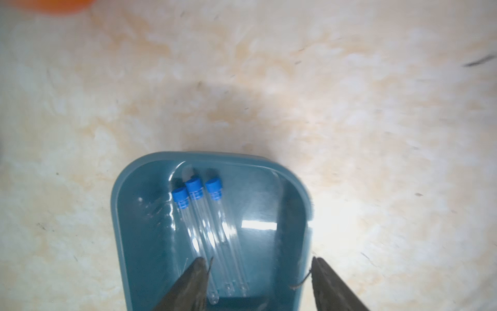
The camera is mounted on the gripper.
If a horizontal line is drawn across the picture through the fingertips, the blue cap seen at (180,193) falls above it.
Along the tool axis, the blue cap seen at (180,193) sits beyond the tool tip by 9.2 centimetres.
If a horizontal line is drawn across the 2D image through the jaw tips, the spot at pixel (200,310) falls below it.
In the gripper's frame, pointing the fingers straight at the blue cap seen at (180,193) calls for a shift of 8.0 centimetres to the left and 2.3 centimetres down.
